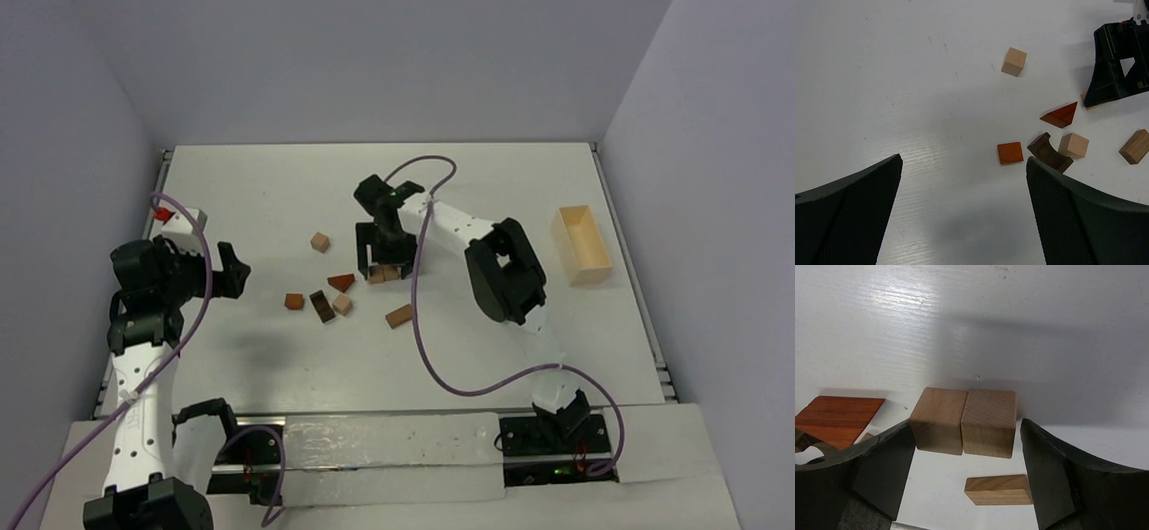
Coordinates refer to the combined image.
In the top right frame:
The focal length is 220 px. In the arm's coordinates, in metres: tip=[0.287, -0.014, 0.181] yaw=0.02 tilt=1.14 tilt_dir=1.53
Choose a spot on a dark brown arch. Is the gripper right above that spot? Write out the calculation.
Dark brown arch: pixel (1048, 155)
Spot straight below the gripper: (952, 175)
Error right in the picture: about 0.149 m
Error up in the picture: about 0.032 m
Picture right, in the arm's axes = (cos(yaw), sin(yaw)) = (cos(0.02), sin(0.02)) = (1.000, 0.020)
Picture up, in the arm's axes = (-sin(yaw), cos(yaw)) = (-0.020, 1.000)
Move = error right * picture right + error up * picture up = 0.149 * (1.000, 0.020) + 0.032 * (-0.020, 1.000) = (0.148, 0.035) m
Target = tip + move = (0.287, -0.014) + (0.148, 0.035) = (0.435, 0.021) m
Distance to move = sqrt(0.148^2 + 0.035^2) = 0.152 m
Lined up (within 0.02 m)? 0.152 >= 0.02, so no
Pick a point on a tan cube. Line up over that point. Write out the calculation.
Tan cube: pixel (1014, 61)
Spot straight below the gripper: (952, 175)
Error right in the picture: about 0.093 m
Error up in the picture: about 0.178 m
Picture right, in the arm's axes = (cos(yaw), sin(yaw)) = (cos(0.02), sin(0.02)) = (1.000, 0.020)
Picture up, in the arm's axes = (-sin(yaw), cos(yaw)) = (-0.020, 1.000)
Move = error right * picture right + error up * picture up = 0.093 * (1.000, 0.020) + 0.178 * (-0.020, 1.000) = (0.089, 0.180) m
Target = tip + move = (0.287, -0.014) + (0.089, 0.180) = (0.376, 0.166) m
Distance to move = sqrt(0.089^2 + 0.180^2) = 0.201 m
Lined up before the move (within 0.02 m)? 0.201 >= 0.02, so no
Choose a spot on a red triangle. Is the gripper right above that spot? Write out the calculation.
Red triangle: pixel (1060, 115)
Spot straight below the gripper: (952, 175)
Error right in the picture: about 0.163 m
Error up in the picture: about 0.092 m
Picture right, in the arm's axes = (cos(yaw), sin(yaw)) = (cos(0.02), sin(0.02)) = (1.000, 0.020)
Picture up, in the arm's axes = (-sin(yaw), cos(yaw)) = (-0.020, 1.000)
Move = error right * picture right + error up * picture up = 0.163 * (1.000, 0.020) + 0.092 * (-0.020, 1.000) = (0.161, 0.095) m
Target = tip + move = (0.287, -0.014) + (0.161, 0.095) = (0.448, 0.081) m
Distance to move = sqrt(0.161^2 + 0.095^2) = 0.187 m
Lined up (within 0.02 m)? 0.187 >= 0.02, so no
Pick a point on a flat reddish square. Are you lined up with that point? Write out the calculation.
Flat reddish square: pixel (1010, 153)
Spot straight below the gripper: (952, 175)
Error right in the picture: about 0.085 m
Error up in the picture: about 0.033 m
Picture right, in the arm's axes = (cos(yaw), sin(yaw)) = (cos(0.02), sin(0.02)) = (1.000, 0.020)
Picture up, in the arm's axes = (-sin(yaw), cos(yaw)) = (-0.020, 1.000)
Move = error right * picture right + error up * picture up = 0.085 * (1.000, 0.020) + 0.033 * (-0.020, 1.000) = (0.084, 0.035) m
Target = tip + move = (0.287, -0.014) + (0.084, 0.035) = (0.371, 0.021) m
Distance to move = sqrt(0.084^2 + 0.035^2) = 0.091 m
Lined up (within 0.02 m)? 0.091 >= 0.02, so no
